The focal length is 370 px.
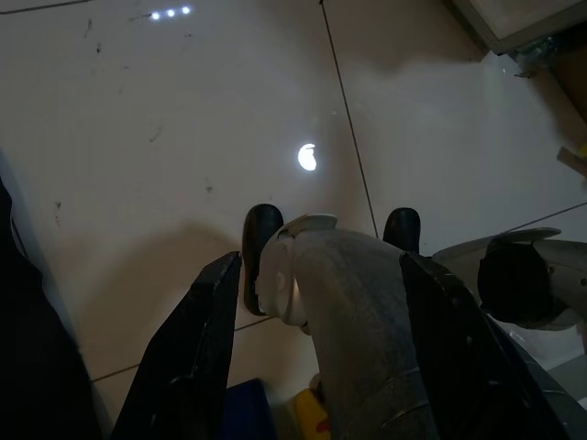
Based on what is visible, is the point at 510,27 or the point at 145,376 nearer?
the point at 145,376

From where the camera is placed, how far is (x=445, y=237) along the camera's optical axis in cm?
70.5

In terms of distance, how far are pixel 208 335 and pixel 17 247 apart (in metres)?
0.622

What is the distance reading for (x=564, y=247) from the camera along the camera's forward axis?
33.2 centimetres

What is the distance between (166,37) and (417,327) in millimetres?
638

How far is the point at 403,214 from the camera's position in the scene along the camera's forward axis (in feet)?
2.225

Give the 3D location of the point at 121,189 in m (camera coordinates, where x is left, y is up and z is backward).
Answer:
(0.272, 0.051, -0.586)

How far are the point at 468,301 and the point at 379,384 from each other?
5.4 centimetres

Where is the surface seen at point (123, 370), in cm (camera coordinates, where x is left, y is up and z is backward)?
(27.4, -24.4, -59.6)

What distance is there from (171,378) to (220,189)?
569 mm

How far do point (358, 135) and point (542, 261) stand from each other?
0.397m

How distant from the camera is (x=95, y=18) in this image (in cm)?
56.8

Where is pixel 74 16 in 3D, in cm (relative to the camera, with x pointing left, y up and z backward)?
(33.3, 31.6, -56.1)

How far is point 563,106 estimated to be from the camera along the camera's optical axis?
0.772 m

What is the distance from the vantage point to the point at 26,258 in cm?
55.4

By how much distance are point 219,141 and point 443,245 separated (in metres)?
0.461

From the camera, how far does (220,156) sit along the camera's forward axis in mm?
619

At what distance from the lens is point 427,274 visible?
94mm

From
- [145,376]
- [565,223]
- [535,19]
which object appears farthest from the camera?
[565,223]

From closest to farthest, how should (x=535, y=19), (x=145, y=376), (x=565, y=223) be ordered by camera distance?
(x=145, y=376) → (x=535, y=19) → (x=565, y=223)

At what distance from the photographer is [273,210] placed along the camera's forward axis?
62.4cm

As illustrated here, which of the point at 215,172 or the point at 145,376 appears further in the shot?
the point at 215,172
